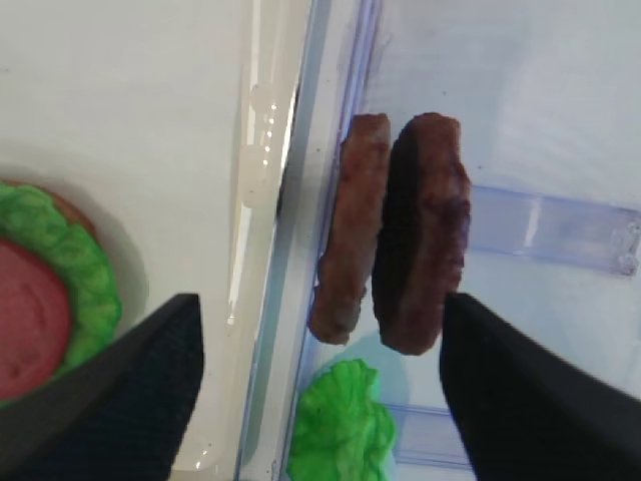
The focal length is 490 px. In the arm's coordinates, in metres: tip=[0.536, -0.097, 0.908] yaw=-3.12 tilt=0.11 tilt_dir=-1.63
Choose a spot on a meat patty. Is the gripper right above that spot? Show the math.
Meat patty: at (346, 263)
Where the gripper would land: (320, 278)
Offset right in the image ≈ 0.007 m
Offset up in the image ≈ 0.006 m
Image right, in the arm's axes = (cos(yaw), sin(yaw)) = (cos(-3.12), sin(-3.12)) = (-1.000, -0.022)
Image up, in the arm's axes = (-sin(yaw), cos(yaw)) = (0.022, -1.000)
Move = offset right * image right + offset up * image up = 0.007 * (-1.000, -0.022) + 0.006 * (0.022, -1.000) = (-0.007, -0.006) m
Goal = tip + move = (0.536, -0.097) + (-0.007, -0.006) = (0.529, -0.103) m
Distance to move = sqrt((-0.007)^2 + (-0.006)^2) = 0.009 m
Lined up (within 0.02 m)? 0.009 < 0.02, so yes
